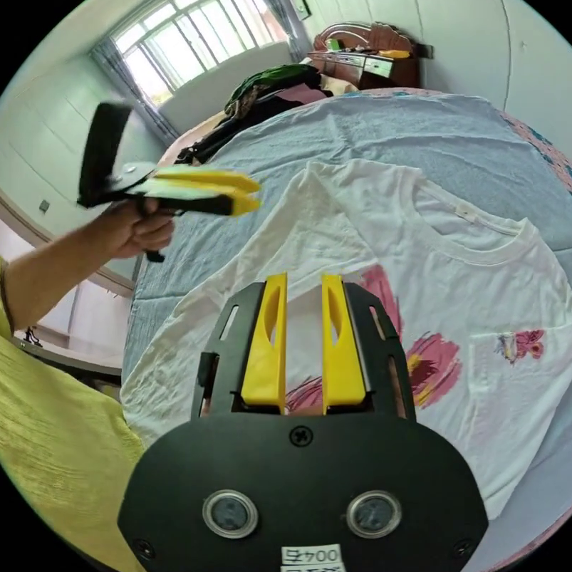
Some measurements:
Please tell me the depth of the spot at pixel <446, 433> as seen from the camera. 128 mm.
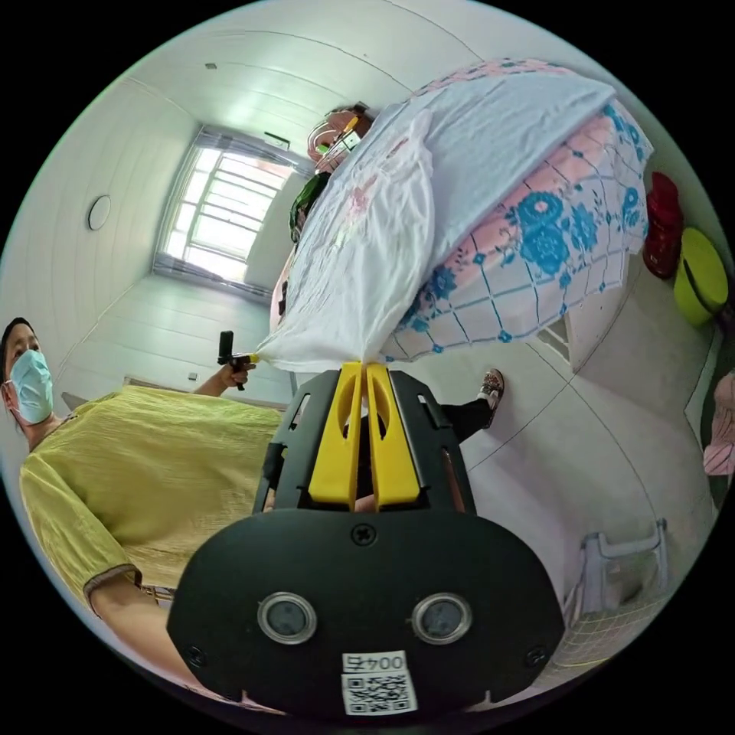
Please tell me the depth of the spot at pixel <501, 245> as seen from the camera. 177 mm.
